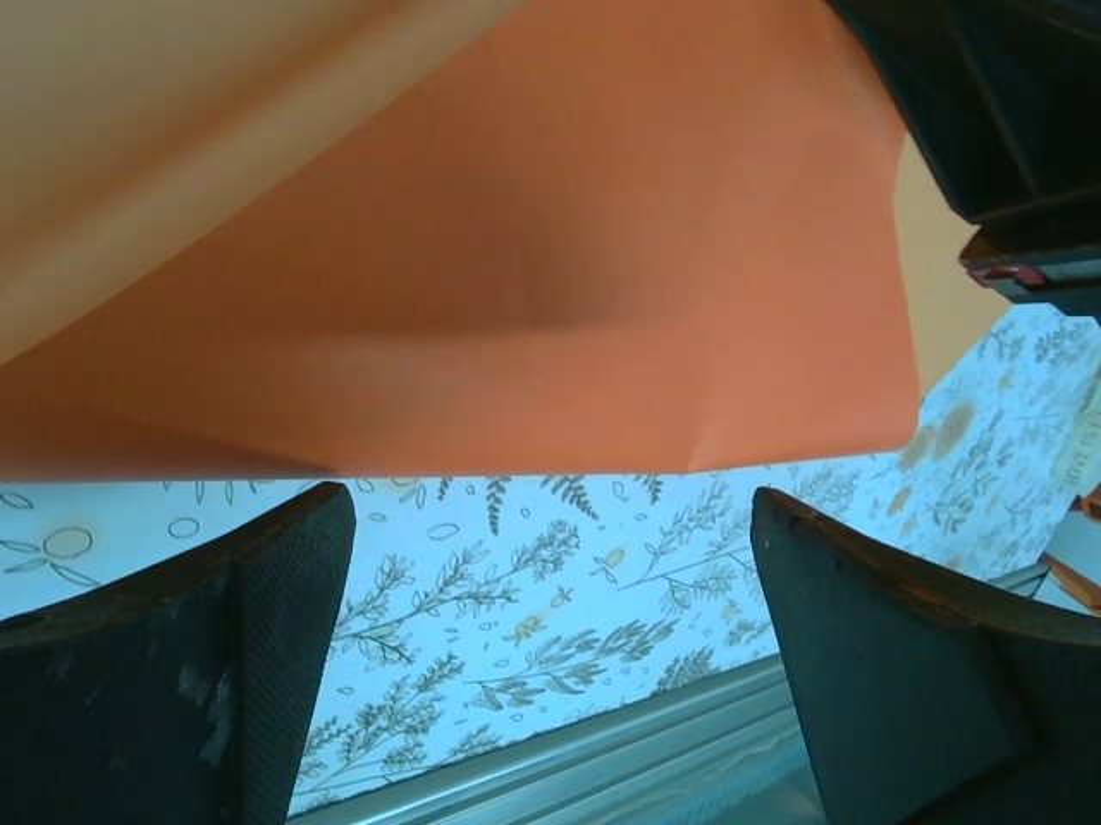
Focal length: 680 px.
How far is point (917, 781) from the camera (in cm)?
8.0
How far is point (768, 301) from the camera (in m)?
0.21
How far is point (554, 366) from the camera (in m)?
0.18
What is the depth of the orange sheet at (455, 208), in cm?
16.3
